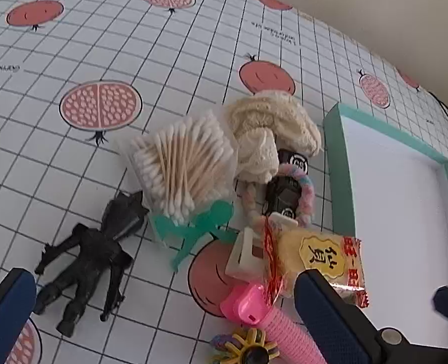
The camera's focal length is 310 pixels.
Operator: What's farther from the viewpoint: the cream cloth @ (269, 131) or the surface at (243, 319)?
Robot: the cream cloth @ (269, 131)
Operator: Order the surface at (370, 211) and the surface at (324, 27) by distance to the camera: which is closest?
Robot: the surface at (370, 211)
Operator: Is it more than 0.4 m from the camera to the surface at (141, 254)? (Y/N)
Robot: N
Operator: Check: the surface at (0, 155) nearer than 0.3 m to camera? (Y/N)
Robot: Y
Operator: Please identify which of the surface at (255, 112) and the surface at (381, 153) is nearest the camera.
Robot: the surface at (255, 112)
Operator: If you measured straight from the cream cloth @ (269, 131) to the surface at (243, 319) with a ruler, what would you get in metres?
Robot: 0.135 m
